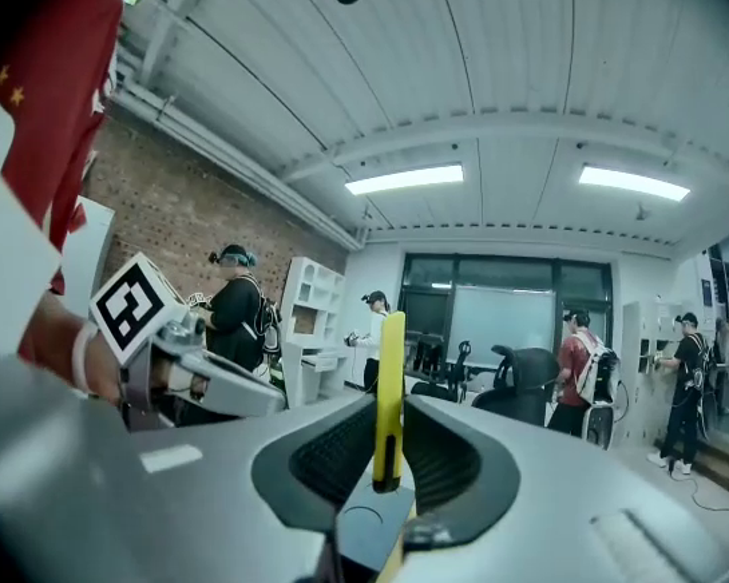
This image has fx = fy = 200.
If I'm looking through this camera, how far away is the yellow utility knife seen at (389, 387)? 0.10 m
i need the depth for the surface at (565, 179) 1.29 m
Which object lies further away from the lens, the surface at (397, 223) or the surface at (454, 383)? The surface at (397, 223)
